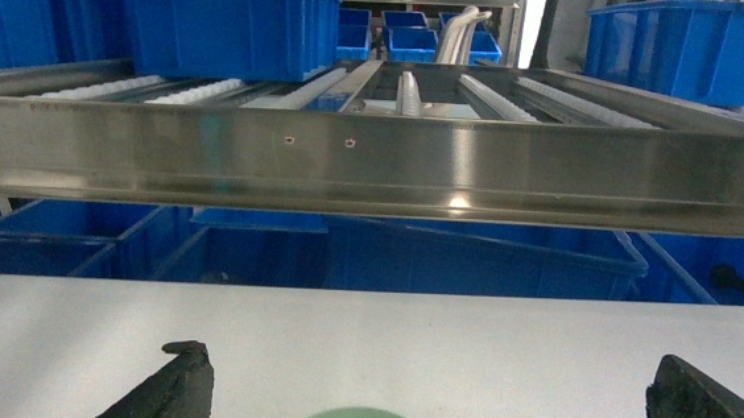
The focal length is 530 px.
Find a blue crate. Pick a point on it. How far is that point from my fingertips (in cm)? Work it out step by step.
Where the fingertips would meet: pixel (431, 365), depth ≈ 10.1 cm
Blue crate: pixel (224, 30), depth ≈ 92.4 cm
Ahead = object depth - fingertip depth = 92.4 - 10.1 = 82.3 cm
Right of the fingertips ≈ -28.9 cm
Down from the fingertips ≈ -40.1 cm
Straight-line distance = √(ahead² + right² + down²) = √(82.3² + (-28.9)² + (-40.1)²) = 96.0 cm
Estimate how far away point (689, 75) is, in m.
0.946
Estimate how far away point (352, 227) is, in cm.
79.3
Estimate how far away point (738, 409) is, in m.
0.082
